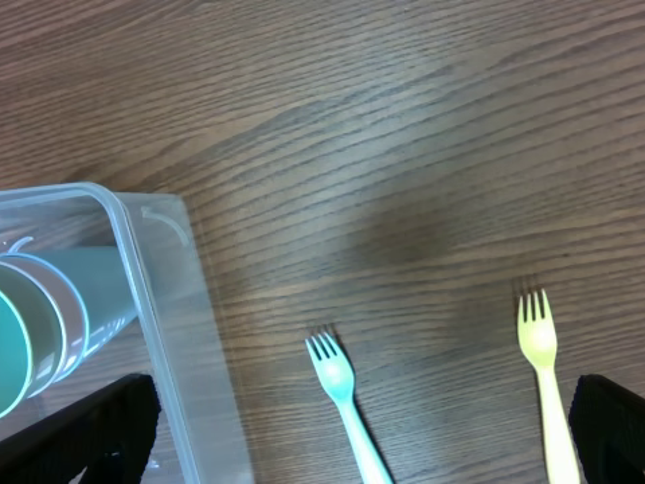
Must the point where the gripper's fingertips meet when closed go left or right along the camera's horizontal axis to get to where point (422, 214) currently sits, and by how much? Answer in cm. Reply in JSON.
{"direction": "right", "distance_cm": 6.2}

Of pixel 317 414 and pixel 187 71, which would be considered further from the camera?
pixel 317 414

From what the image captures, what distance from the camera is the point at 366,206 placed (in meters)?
0.301

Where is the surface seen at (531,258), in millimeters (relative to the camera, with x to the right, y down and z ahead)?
(144, 12, 290)

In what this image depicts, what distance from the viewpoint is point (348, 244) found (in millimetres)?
308

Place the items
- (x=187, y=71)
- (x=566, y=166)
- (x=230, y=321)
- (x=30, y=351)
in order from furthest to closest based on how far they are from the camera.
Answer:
(x=230, y=321), (x=187, y=71), (x=566, y=166), (x=30, y=351)

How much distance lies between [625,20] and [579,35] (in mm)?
29

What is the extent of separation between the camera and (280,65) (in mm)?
295

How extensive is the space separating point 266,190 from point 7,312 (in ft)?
0.525

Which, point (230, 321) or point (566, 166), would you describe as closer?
point (566, 166)

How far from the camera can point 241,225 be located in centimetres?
31.7

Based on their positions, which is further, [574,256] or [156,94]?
[156,94]

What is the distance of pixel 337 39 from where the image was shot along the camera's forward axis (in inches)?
11.29

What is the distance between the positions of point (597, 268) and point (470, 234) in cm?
9.0

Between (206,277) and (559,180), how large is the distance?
0.845 feet

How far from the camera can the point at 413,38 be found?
279mm

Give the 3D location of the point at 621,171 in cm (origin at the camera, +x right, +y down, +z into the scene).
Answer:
(19.8, -4.7, 27.1)

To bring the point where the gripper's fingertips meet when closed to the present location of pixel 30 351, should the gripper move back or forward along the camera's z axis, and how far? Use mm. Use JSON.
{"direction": "forward", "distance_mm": 114}

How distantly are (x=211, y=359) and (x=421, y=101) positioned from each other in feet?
0.788

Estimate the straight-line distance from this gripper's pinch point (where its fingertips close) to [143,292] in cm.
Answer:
16.6

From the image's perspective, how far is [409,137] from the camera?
290 millimetres

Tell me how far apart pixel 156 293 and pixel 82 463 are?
17.3cm

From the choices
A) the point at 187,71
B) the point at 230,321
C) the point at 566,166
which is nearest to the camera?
the point at 566,166

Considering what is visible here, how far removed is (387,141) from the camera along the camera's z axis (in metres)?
0.292

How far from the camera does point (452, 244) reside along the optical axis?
0.973ft

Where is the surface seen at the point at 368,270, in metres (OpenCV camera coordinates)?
(0.033, 0.021, 0.308)

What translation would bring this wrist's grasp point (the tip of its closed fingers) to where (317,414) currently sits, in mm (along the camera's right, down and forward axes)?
(-11, 97, 238)
